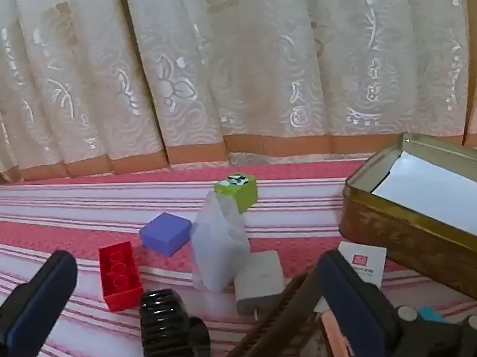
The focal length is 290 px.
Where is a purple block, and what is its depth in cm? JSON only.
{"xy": [165, 232], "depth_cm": 27.2}
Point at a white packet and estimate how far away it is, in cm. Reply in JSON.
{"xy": [218, 246], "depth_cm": 20.0}
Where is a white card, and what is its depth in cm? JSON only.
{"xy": [362, 262], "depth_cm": 17.8}
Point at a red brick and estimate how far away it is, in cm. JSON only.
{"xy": [118, 275], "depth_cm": 21.8}
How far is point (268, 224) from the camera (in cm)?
28.7
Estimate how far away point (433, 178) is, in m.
0.278
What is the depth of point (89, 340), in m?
0.181
